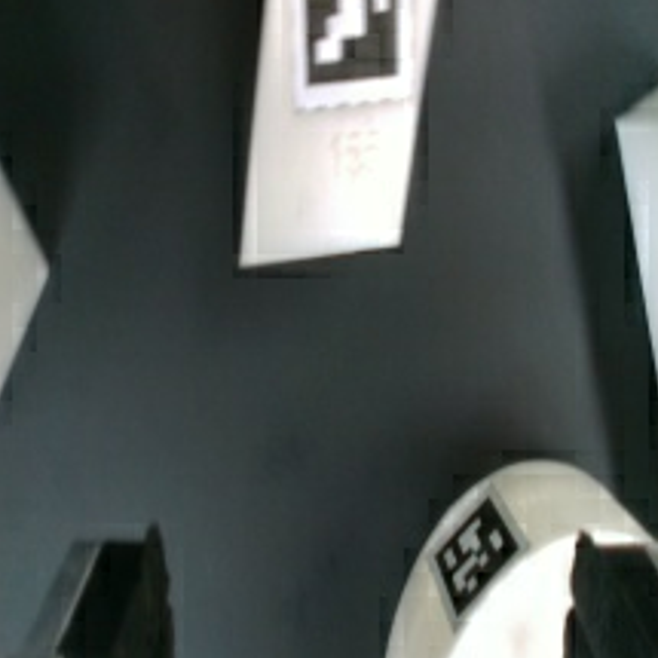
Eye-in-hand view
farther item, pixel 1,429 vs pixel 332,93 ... pixel 1,429
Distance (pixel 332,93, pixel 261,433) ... 67 mm
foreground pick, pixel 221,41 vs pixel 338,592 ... pixel 221,41
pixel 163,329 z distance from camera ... 139 mm
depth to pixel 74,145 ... 131 mm
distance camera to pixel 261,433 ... 146 mm
